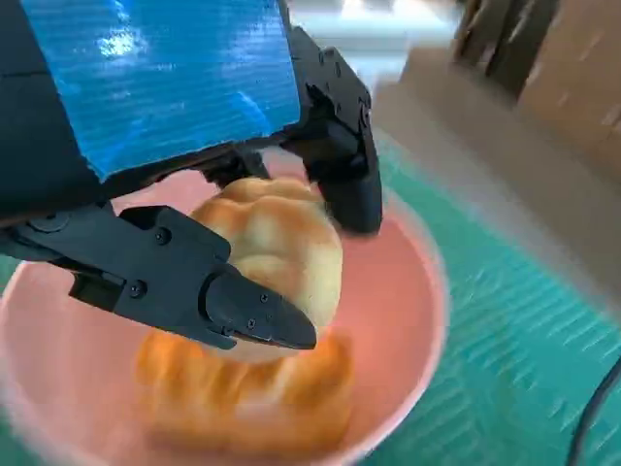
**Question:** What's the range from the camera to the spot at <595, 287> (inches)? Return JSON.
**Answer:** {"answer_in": 51.4}

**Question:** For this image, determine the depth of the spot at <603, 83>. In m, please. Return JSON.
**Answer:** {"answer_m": 1.840}

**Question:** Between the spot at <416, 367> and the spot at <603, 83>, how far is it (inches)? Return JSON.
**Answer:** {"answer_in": 91.2}

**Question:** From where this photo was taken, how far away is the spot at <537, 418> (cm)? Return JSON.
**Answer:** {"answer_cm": 23.5}

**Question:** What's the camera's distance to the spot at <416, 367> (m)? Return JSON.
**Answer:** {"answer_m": 0.166}

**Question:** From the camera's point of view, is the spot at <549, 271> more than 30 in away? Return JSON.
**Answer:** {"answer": false}

